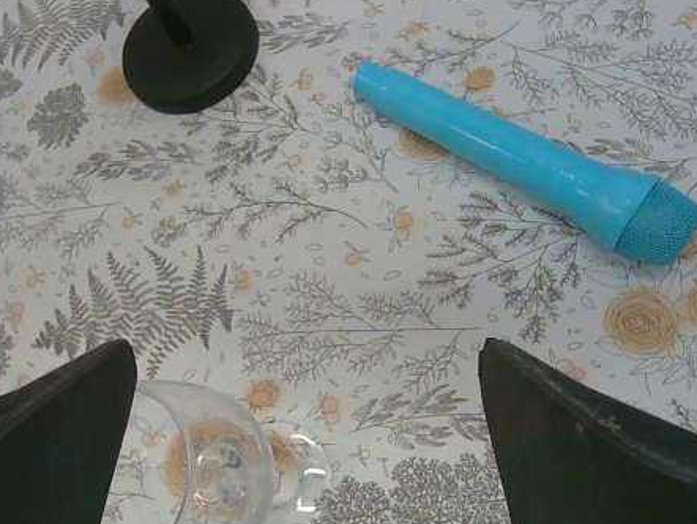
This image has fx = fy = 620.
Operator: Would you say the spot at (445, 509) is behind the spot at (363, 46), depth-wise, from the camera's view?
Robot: no
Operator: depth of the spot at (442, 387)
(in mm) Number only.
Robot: 380
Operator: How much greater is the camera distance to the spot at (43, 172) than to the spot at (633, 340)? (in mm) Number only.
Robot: 126
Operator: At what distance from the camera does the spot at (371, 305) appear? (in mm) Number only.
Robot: 405
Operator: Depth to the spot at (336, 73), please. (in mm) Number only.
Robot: 471
